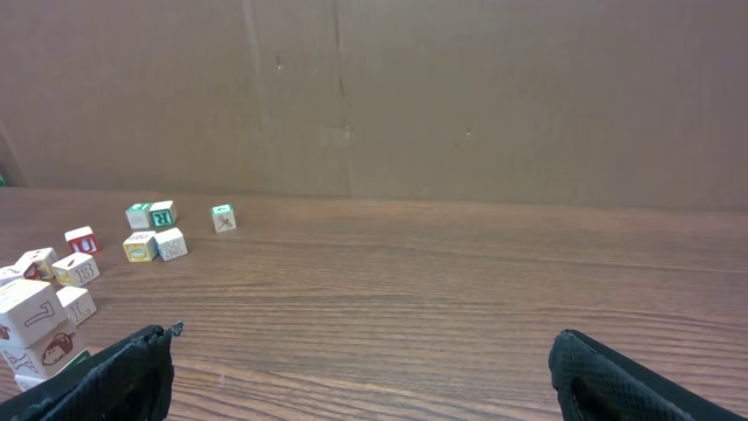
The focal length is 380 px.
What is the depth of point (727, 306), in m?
0.363
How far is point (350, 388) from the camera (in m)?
0.302
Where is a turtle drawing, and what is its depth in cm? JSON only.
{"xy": [59, 350], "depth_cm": 29.6}
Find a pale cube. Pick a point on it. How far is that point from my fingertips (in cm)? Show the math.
Where the fingertips would meet: at (369, 348), depth ≈ 9.5 cm
Pale cube: at (32, 311), depth ≈ 27.3 cm
Forward = object depth − fingertip depth = 27.3 − 9.5 = 17.8 cm
Right of the fingertips ≈ -24.6 cm
Down from the fingertips ≈ 4.0 cm
Distance = √(forward² + right² + down²) = √(17.8² + (-24.6)² + 4.0²) = 30.6 cm
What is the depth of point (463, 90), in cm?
54.9
